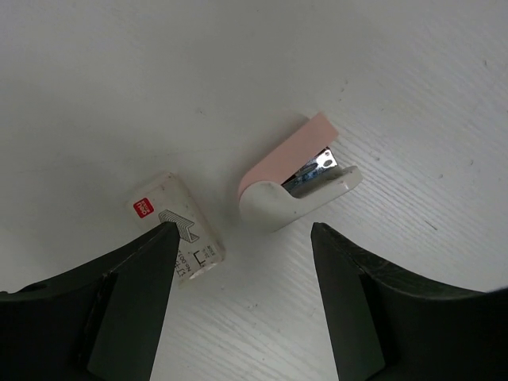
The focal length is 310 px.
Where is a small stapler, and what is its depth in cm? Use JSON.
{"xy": [298, 178], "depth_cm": 15.9}
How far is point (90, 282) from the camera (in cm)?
7.8
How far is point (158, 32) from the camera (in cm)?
17.1
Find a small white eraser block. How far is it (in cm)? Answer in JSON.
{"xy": [163, 202], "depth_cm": 16.3}
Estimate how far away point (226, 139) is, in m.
0.176
